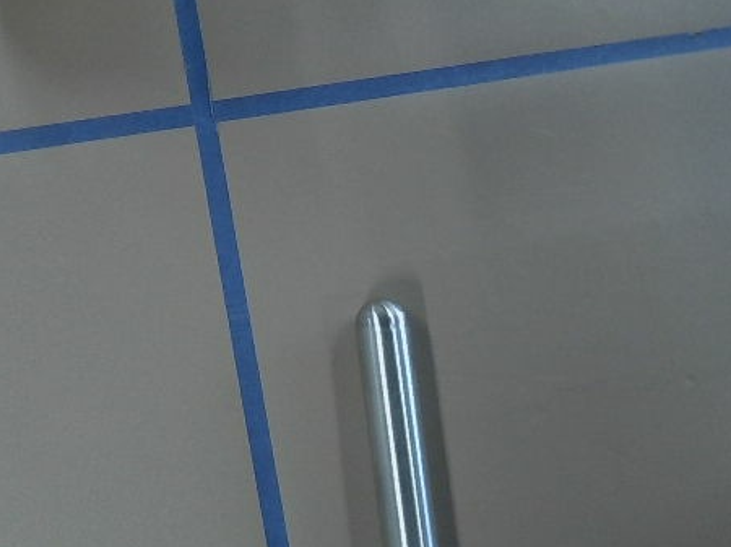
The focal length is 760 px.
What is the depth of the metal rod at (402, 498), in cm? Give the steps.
True size ~ 2.2 cm
Endpoints: (379, 501), (429, 495)
Size in pixels = sqrt((429 - 379)**2 + (501 - 495)**2) = 50 px
Depth = focal length * true size / size in pixels = 760 * 2.2 / 50 = 33.4 cm
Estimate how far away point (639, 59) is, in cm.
35.7
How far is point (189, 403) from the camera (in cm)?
34.1
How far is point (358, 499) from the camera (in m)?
0.348
